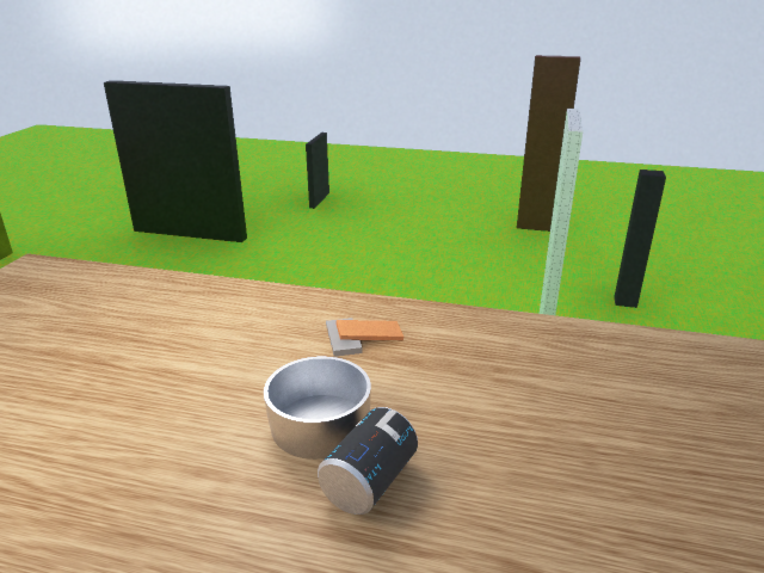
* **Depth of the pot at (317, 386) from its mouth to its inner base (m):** 0.060
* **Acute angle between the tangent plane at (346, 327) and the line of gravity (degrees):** 82
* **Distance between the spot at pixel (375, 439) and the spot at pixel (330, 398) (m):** 0.189
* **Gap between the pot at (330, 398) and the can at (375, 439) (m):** 0.006
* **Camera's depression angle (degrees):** 28
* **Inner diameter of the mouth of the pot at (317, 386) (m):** 0.127
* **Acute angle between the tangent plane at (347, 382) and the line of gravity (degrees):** 3
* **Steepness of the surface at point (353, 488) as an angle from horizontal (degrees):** 90
